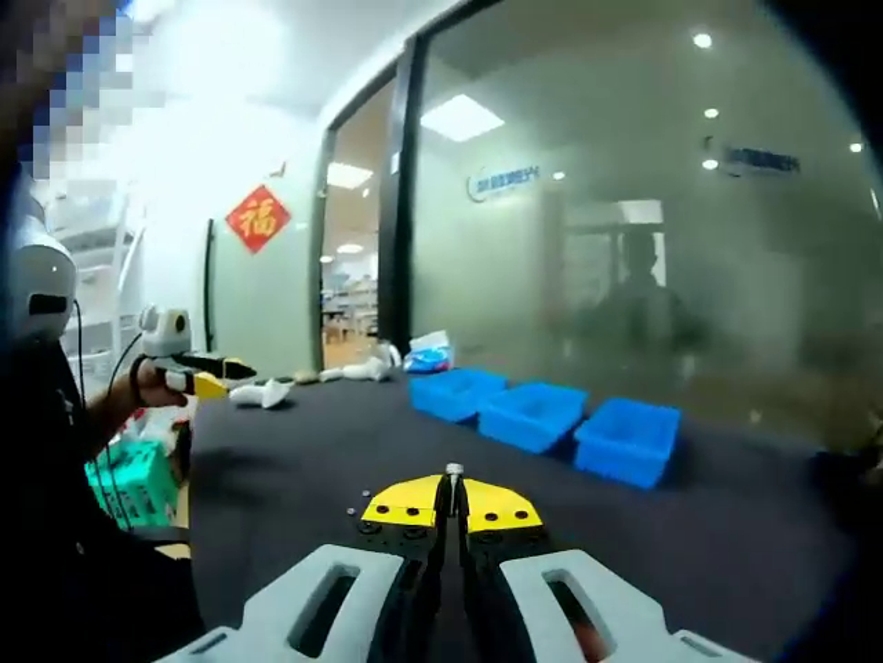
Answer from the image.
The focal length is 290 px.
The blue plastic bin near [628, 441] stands 5 cm high.
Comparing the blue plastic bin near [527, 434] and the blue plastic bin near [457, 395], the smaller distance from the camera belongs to the blue plastic bin near [527, 434].
